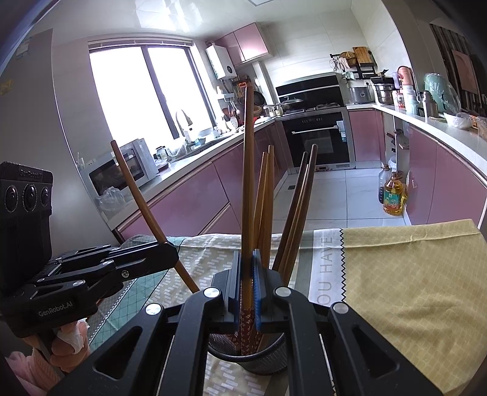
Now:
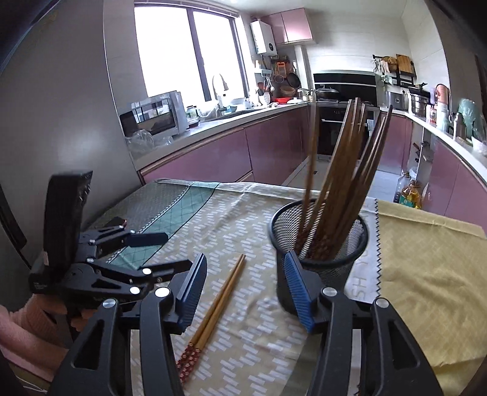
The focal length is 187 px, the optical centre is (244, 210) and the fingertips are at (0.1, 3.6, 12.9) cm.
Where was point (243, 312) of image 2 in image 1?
[208, 372]
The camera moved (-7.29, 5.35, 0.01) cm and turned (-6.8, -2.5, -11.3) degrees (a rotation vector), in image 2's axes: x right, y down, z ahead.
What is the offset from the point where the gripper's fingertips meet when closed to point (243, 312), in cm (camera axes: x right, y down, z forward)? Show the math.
Match in image 1: (208, 372)
Lens distortion: too large to triangulate
Estimated depth ~ 19.2 cm
Right of the camera ~ -0.2 cm
Down from the camera ~ 11.7 cm
Offset = (right, down, depth) - fingertips = (-0.2, 11.7, 19.2) - (0.1, 3.6, 12.9) = (-0.3, 8.1, 6.3) cm
Would the fingertips close on that exact spot? no
